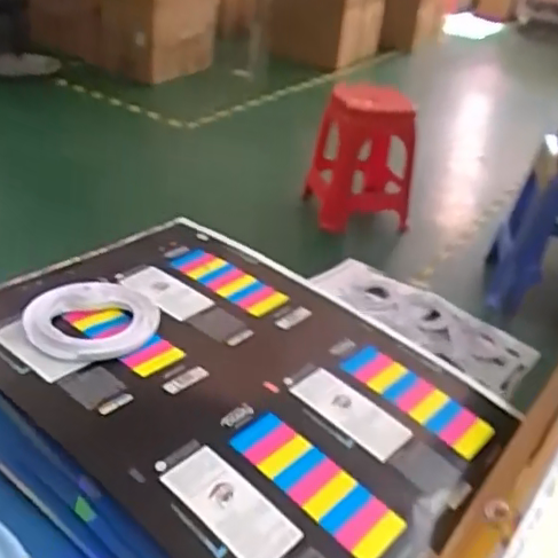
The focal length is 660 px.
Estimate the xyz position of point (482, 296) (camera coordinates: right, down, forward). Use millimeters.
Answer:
(651, 55, 2107)

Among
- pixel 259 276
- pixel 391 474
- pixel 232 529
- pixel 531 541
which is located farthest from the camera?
pixel 259 276

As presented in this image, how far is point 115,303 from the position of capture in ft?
2.34

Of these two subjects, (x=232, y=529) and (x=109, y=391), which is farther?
(x=109, y=391)

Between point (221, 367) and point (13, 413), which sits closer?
point (13, 413)

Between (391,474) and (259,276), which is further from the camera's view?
(259,276)

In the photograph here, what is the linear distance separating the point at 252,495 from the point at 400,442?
15.9cm

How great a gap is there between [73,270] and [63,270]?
0.47 inches

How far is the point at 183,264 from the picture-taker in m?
0.83

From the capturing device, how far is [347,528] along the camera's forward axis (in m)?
0.52

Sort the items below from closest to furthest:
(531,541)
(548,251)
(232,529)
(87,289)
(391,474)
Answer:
1. (531,541)
2. (232,529)
3. (391,474)
4. (87,289)
5. (548,251)

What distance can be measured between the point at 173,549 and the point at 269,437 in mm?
130

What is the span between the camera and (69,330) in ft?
2.21

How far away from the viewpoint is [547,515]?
0.775 feet

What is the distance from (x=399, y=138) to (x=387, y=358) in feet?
5.46

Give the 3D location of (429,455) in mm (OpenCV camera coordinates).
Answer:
(138, 163, 606)

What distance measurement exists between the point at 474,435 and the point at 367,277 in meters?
1.13

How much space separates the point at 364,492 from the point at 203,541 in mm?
144

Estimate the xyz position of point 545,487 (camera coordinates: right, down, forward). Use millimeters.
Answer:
(100, 78, 247)

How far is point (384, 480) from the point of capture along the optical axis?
575 millimetres

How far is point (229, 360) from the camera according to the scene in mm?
670

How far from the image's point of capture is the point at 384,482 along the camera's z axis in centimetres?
57.2

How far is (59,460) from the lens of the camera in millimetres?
569
